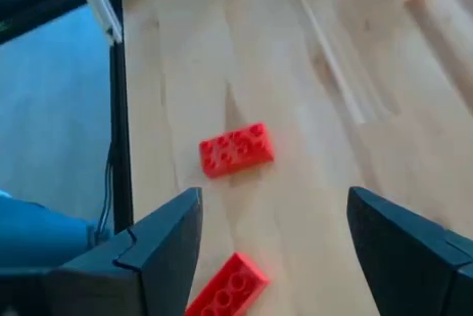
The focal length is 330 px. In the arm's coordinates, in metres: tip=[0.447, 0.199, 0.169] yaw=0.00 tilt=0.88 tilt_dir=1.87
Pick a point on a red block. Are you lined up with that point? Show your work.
Red block: pixel (237, 149)
Where the gripper would land if it went straight down: (336, 263)
Offset right in the image ~ -0.072 m
Offset up in the image ~ 0.093 m
Image right, in the arm's axes = (cos(yaw), sin(yaw)) = (cos(0.00), sin(0.00)) = (1.000, 0.000)
Image up, in the arm's axes = (-sin(yaw), cos(yaw)) = (0.000, 1.000)
Move = offset right * image right + offset up * image up = -0.072 * (1.000, 0.000) + 0.093 * (0.000, 1.000) = (-0.072, 0.093) m
Target = tip + move = (0.447, 0.199) + (-0.072, 0.093) = (0.375, 0.292) m
Length of the move = sqrt((-0.072)**2 + 0.093**2) = 0.118 m
Lined up (within 0.02 m)? 0.118 >= 0.02, so no
